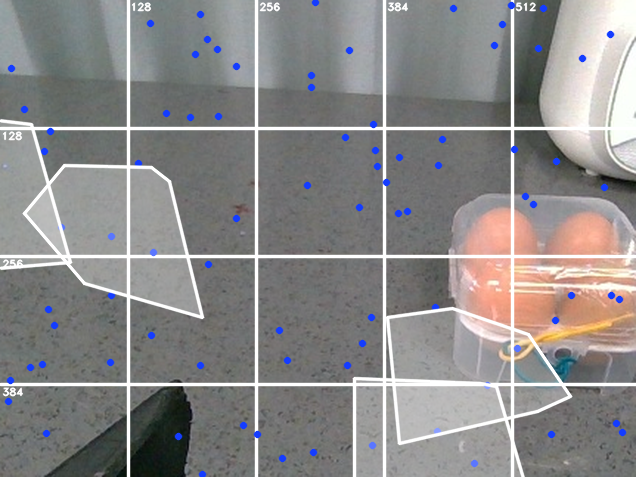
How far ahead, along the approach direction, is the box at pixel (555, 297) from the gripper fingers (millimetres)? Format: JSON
{"result_mm": 157}
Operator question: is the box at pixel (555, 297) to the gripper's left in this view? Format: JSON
{"result": false}
